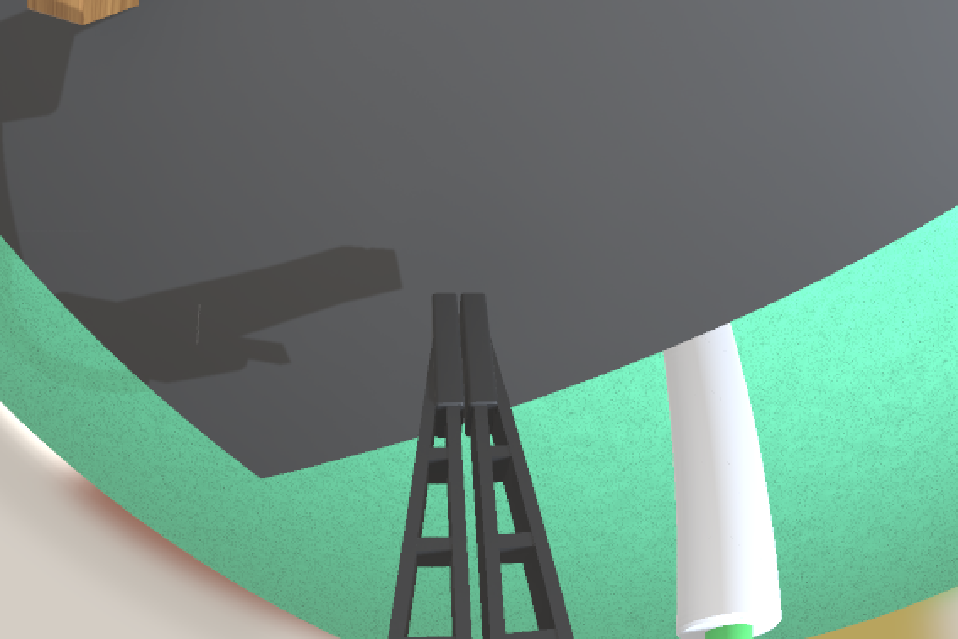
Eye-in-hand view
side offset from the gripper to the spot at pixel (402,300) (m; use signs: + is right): -0.017
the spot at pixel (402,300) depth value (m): 0.191
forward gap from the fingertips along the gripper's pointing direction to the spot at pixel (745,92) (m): 0.016
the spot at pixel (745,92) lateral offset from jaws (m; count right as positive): 0.077
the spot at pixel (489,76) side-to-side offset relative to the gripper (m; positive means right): 0.009
